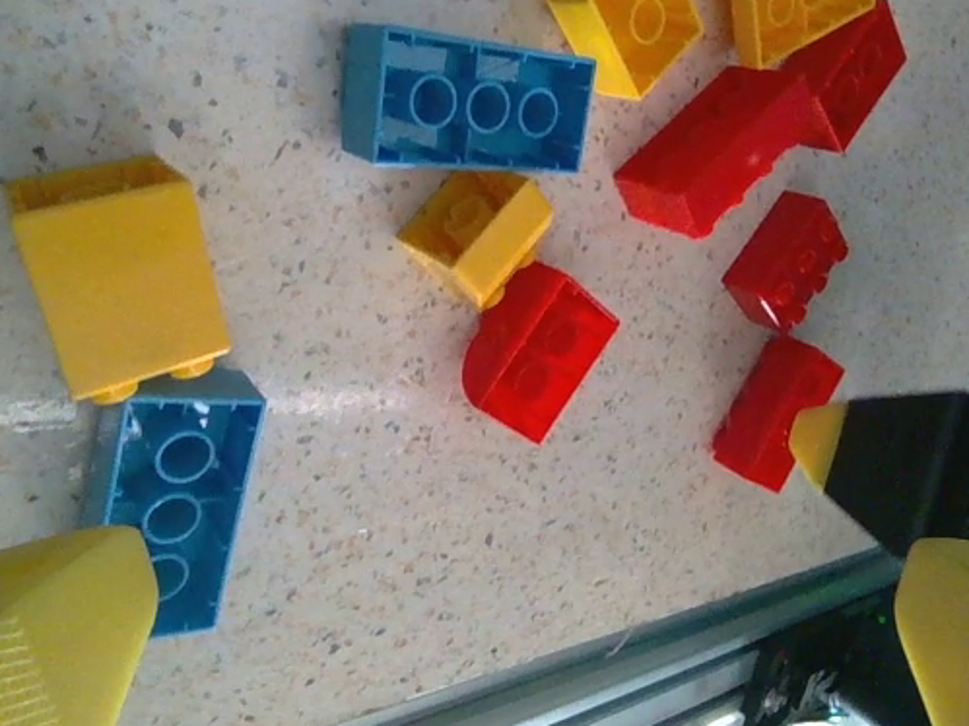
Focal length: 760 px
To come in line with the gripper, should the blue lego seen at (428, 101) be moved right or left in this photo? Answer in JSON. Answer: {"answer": "right"}
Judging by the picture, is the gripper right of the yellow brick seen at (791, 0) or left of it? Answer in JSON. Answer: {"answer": "left"}
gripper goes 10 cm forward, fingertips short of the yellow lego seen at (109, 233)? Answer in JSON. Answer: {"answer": false}
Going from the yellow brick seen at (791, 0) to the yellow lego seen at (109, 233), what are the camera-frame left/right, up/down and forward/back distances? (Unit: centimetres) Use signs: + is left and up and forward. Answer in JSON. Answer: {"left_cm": 16.7, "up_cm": -8.5, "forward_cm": -10.4}
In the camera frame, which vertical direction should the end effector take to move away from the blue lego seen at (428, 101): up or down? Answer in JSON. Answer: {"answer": "down"}
